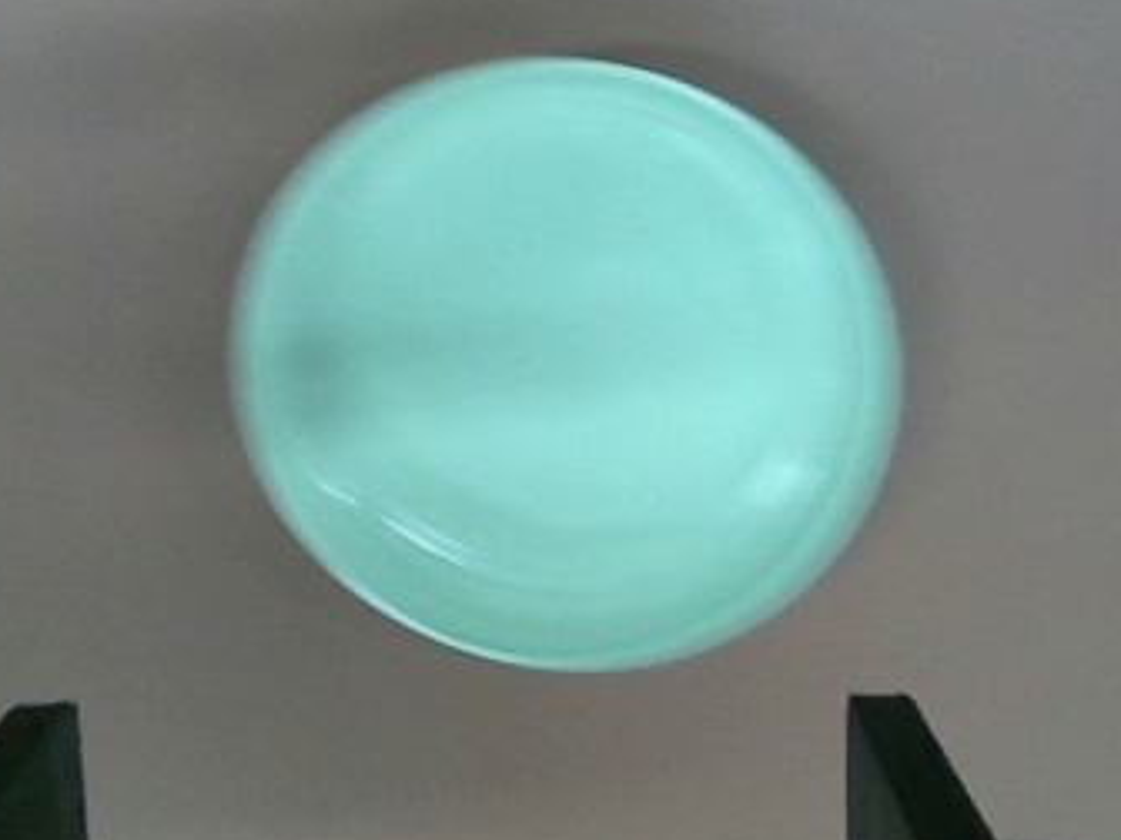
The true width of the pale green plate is 203 mm.
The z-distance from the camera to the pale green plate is 415 mm.
